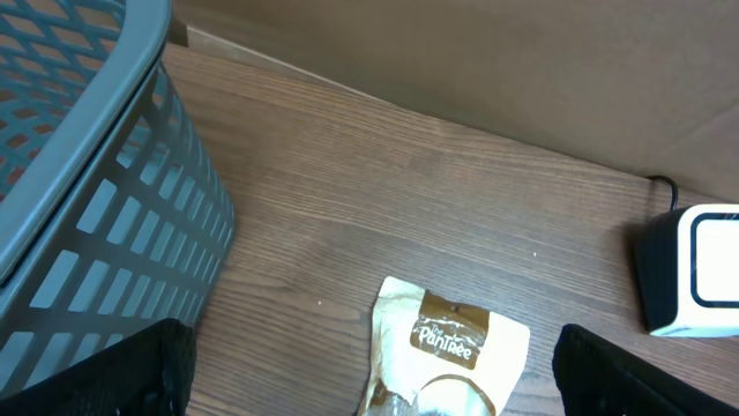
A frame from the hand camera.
1. How much further along its pointing direction must the tool tip go to reach the level of the snack bag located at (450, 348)?
192mm.
2. Give the up/down error between the gripper's forward axis and the snack bag, measured in the wrist camera view.
Down: 205mm.
3. How far do I need to slide sideways to line up with the snack bag?
Right: 77mm.
